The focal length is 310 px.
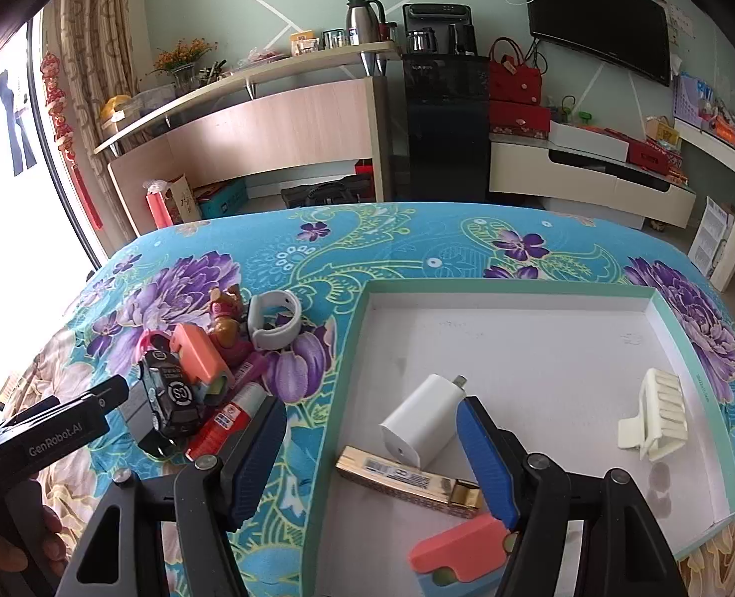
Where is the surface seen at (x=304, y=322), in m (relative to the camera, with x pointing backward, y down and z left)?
(-0.268, 0.021, 0.057)

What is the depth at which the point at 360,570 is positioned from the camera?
4.42 inches

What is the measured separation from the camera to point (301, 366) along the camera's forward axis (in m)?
0.230

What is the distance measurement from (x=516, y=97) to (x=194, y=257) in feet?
4.616

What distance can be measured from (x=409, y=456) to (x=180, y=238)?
1.604 ft

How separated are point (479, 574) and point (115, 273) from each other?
60.8cm

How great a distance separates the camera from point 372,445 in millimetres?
171

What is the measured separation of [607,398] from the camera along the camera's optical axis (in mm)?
162

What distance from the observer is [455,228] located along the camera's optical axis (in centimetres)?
34.1

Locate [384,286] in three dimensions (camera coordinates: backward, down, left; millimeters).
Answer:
(-250, -10, -14)

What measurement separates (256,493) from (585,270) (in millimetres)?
345

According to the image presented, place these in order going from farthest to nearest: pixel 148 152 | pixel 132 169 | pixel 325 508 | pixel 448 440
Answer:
pixel 148 152, pixel 132 169, pixel 448 440, pixel 325 508

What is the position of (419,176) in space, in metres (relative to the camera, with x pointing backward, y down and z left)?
(-1.183, -0.508, -0.213)

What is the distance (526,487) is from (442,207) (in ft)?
1.194

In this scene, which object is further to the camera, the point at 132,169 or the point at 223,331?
the point at 132,169

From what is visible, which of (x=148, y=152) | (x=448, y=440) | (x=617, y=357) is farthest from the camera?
(x=148, y=152)

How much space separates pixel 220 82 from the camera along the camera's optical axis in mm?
733

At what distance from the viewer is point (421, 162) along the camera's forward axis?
1.142 m

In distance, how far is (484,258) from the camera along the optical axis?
0.299 metres

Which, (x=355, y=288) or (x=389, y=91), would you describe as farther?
(x=389, y=91)

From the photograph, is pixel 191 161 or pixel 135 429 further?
pixel 191 161

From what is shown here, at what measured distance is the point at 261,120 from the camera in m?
1.228

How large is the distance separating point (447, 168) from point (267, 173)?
102.4 cm
